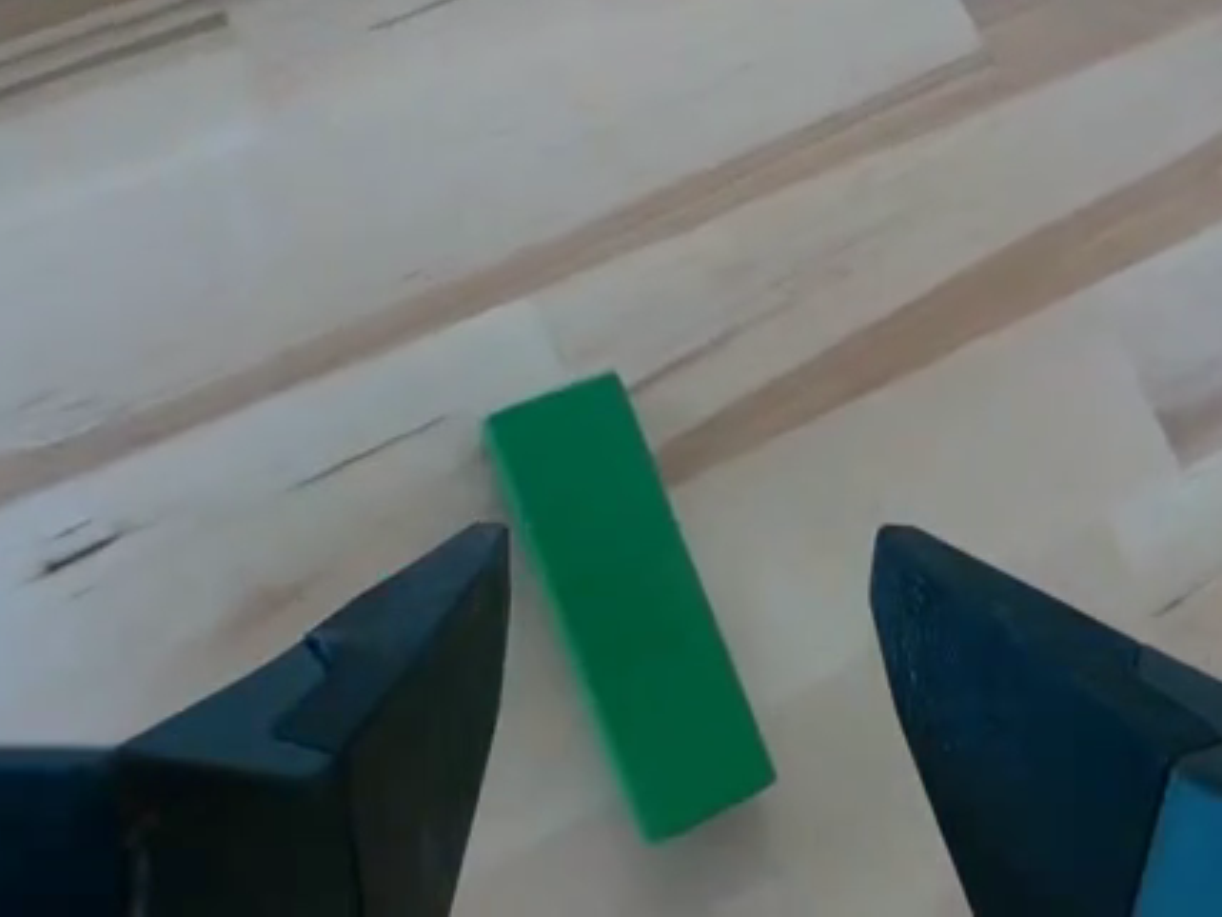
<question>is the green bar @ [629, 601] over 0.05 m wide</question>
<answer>No.</answer>
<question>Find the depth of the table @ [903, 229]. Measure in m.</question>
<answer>0.190</answer>
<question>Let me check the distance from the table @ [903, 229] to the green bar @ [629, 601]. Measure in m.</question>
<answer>0.096</answer>
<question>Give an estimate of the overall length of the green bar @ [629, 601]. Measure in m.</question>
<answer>0.074</answer>
